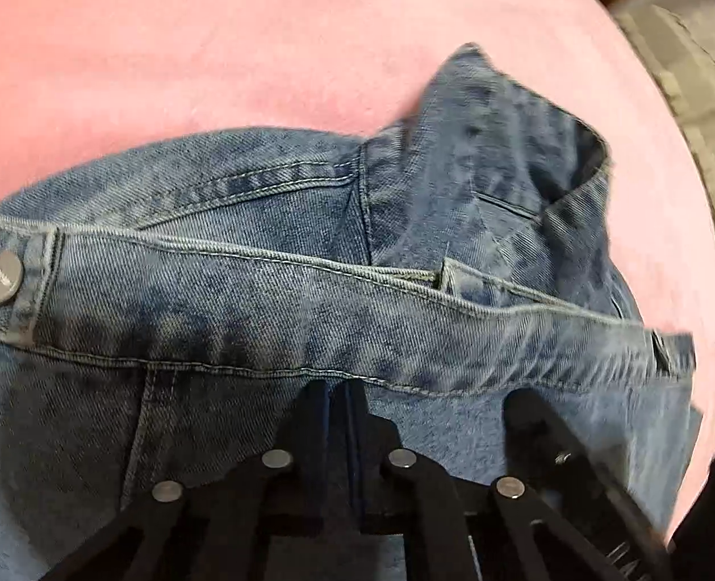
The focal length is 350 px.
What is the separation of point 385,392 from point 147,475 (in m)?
0.085

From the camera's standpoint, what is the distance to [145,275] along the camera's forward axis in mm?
82

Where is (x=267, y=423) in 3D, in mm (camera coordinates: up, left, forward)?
(-41, 27, 99)

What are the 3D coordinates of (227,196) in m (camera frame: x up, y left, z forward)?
(0.029, 0.039, 0.099)

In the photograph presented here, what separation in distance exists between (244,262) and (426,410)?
0.081 metres

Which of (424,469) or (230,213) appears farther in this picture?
(230,213)

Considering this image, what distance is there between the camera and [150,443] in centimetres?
8.5

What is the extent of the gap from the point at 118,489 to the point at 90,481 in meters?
0.010

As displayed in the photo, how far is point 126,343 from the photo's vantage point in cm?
8.2

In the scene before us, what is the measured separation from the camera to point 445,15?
0.163 meters

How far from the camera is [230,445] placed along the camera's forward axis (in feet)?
0.310

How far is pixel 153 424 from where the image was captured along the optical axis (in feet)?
0.281

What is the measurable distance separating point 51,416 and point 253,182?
0.100 metres

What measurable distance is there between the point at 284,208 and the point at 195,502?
0.087 m

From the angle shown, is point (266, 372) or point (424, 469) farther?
point (266, 372)

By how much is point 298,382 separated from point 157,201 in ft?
0.232

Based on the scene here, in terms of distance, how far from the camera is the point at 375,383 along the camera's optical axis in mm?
114

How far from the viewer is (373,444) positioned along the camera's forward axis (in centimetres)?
8.3

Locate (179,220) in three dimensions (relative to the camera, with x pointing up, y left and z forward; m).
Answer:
(0.021, 0.052, 0.093)

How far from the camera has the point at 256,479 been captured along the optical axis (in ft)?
0.213
